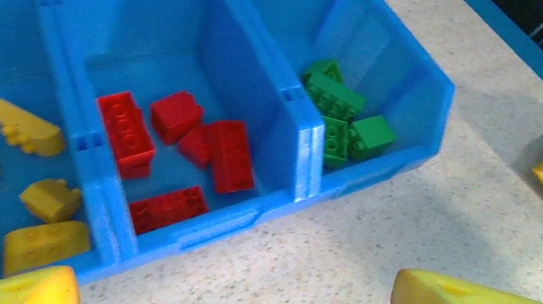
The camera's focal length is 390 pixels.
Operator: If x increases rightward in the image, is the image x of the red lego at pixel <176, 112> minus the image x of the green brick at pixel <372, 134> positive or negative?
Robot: negative
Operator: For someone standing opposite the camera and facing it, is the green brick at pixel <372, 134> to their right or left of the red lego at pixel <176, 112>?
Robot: left
